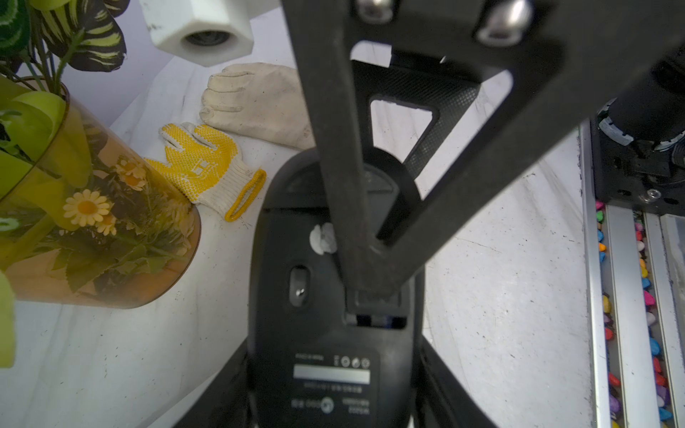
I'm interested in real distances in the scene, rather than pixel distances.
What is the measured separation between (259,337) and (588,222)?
327 mm

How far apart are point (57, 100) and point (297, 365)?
232mm

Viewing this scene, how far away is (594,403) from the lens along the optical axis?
18.7cm

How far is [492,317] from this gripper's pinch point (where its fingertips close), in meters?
0.193

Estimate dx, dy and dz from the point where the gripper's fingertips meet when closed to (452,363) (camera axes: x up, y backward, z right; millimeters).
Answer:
(-74, -113, 101)

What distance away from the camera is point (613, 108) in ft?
0.889

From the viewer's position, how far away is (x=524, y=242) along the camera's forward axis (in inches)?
9.58

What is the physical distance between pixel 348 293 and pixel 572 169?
1.099 ft

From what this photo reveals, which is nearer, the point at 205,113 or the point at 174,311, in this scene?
the point at 174,311

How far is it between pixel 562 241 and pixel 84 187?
421mm

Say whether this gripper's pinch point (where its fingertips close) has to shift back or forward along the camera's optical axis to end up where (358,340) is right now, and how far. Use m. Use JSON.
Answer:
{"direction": "back", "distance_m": 0.026}

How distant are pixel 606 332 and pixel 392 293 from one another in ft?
0.884

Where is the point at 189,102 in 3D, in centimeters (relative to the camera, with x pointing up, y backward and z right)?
(18.2, -43.1, -26.4)

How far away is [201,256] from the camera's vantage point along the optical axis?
0.292 m

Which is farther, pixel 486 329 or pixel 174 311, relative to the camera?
pixel 174 311

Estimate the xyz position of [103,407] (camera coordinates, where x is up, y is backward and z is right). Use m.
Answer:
(-0.181, -0.235, -0.230)

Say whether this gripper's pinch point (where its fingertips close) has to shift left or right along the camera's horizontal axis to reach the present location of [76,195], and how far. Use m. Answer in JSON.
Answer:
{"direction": "left", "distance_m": 0.191}

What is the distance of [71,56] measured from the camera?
0.566ft

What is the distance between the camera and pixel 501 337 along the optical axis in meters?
0.212

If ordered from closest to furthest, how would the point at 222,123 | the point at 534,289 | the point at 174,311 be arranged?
the point at 534,289
the point at 174,311
the point at 222,123

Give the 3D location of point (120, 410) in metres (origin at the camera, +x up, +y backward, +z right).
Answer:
(-0.181, -0.232, -0.210)

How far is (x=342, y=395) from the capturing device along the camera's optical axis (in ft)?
0.220

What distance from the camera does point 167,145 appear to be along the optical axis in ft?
1.206

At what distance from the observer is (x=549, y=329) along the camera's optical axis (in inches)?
8.23

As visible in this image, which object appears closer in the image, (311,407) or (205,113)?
(311,407)

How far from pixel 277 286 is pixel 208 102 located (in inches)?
16.54

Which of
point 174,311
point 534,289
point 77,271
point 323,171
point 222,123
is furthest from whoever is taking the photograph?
point 222,123
